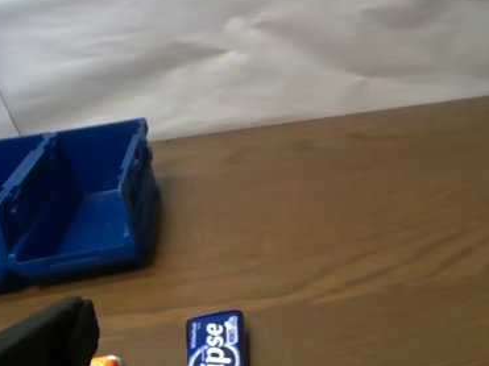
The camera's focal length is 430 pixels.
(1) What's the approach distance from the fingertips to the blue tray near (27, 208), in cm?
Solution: 22.9
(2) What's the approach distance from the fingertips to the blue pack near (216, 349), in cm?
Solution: 11.1
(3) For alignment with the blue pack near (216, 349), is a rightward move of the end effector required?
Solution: no
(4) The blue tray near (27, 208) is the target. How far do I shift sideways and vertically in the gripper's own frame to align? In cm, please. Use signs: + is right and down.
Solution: (-23.9, 13.0)
